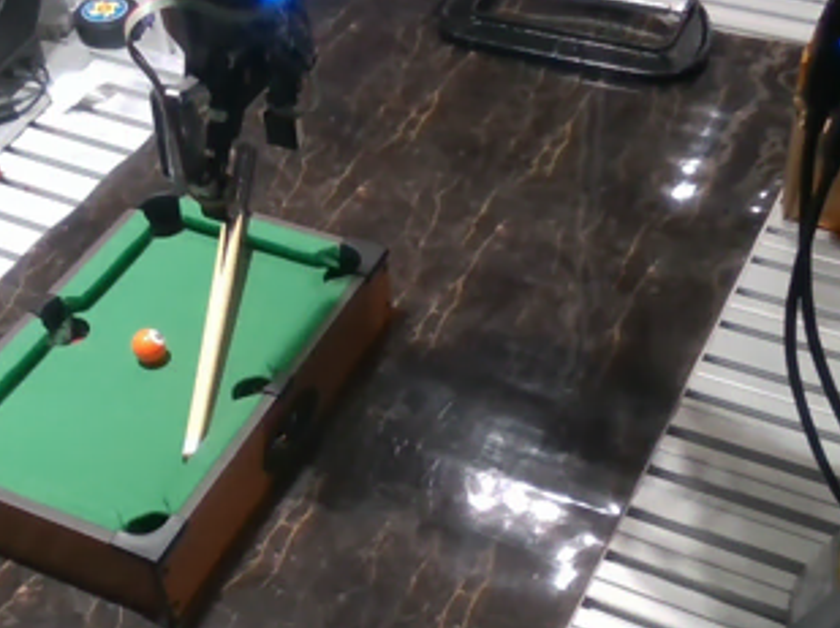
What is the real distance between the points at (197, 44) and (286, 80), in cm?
9.0
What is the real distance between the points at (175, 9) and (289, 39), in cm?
11.7
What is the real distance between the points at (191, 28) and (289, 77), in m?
0.099
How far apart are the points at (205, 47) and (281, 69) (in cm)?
7.8
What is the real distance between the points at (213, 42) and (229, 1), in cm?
2.7
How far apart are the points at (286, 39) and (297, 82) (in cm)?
2.8
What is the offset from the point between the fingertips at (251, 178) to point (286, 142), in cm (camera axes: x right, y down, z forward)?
2.1, -2.9, 2.3
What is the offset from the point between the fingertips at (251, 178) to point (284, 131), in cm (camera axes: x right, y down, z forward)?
2.0, -3.5, 1.8
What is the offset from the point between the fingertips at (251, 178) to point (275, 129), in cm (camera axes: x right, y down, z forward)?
1.4, -3.7, 1.9
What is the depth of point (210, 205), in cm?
78.8
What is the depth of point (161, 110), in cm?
72.9
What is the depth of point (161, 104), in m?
0.727
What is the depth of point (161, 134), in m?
0.740
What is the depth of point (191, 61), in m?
0.735
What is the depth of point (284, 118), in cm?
84.4
